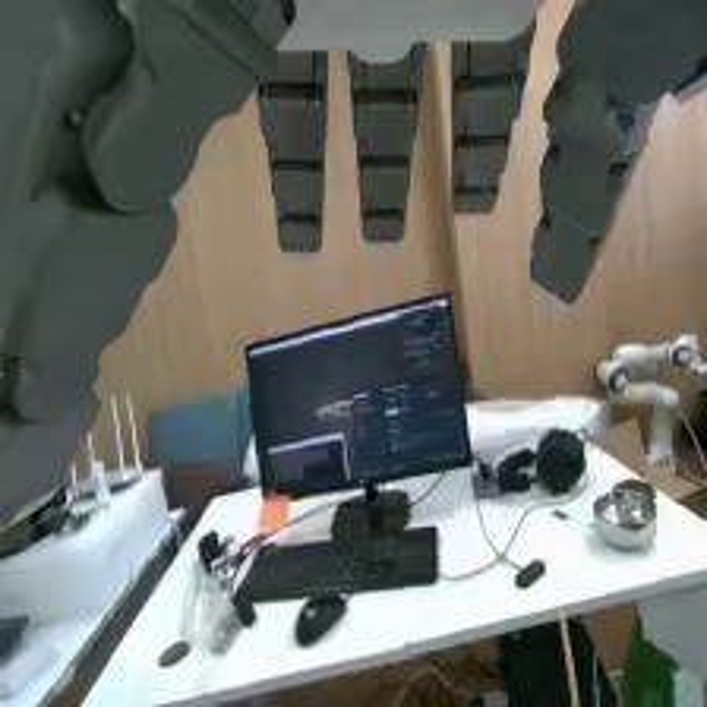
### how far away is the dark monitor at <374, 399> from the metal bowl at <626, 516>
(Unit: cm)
56.3 cm

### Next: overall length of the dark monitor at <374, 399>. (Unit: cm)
53.7 cm

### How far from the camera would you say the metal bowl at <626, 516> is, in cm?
81.7 cm

